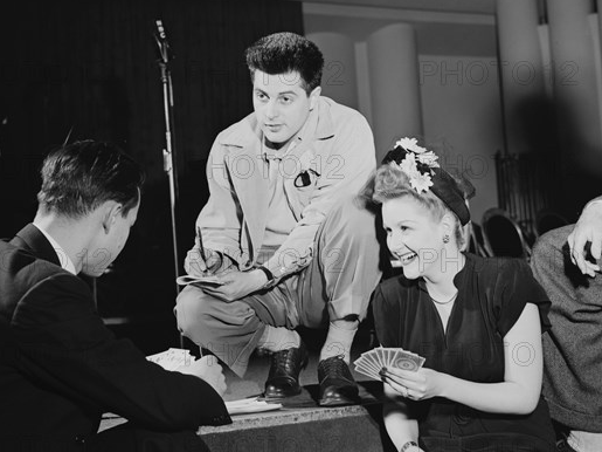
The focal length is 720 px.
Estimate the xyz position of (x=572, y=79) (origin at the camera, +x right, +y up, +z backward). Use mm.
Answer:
(2807, 1518, -7479)

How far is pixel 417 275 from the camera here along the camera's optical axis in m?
1.90

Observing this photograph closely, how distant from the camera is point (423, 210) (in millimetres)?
1943

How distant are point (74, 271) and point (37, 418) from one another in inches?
13.5

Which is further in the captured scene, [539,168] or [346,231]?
[539,168]

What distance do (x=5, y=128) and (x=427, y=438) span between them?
14.6 feet

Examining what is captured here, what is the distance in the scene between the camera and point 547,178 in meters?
8.04

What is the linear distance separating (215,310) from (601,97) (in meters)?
6.99

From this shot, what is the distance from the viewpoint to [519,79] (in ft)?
26.9

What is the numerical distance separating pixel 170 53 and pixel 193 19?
3.70m

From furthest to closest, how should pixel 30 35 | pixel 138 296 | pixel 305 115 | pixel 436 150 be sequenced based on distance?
pixel 30 35 → pixel 138 296 → pixel 305 115 → pixel 436 150

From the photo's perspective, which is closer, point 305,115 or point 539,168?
point 305,115

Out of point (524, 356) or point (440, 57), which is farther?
point (440, 57)

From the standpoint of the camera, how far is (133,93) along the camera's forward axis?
6379 mm

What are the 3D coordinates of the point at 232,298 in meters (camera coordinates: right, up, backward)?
(-0.23, -0.24, -2.40)

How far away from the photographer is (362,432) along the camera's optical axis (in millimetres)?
2149

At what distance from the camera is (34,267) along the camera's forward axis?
148 centimetres

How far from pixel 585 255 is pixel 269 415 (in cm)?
99

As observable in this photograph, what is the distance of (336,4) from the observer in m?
7.15

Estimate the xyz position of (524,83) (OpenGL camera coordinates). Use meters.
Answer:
(2.52, 1.61, -8.17)

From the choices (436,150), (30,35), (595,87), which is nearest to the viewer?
(436,150)

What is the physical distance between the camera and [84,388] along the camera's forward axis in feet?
4.90

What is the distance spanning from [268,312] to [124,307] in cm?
270
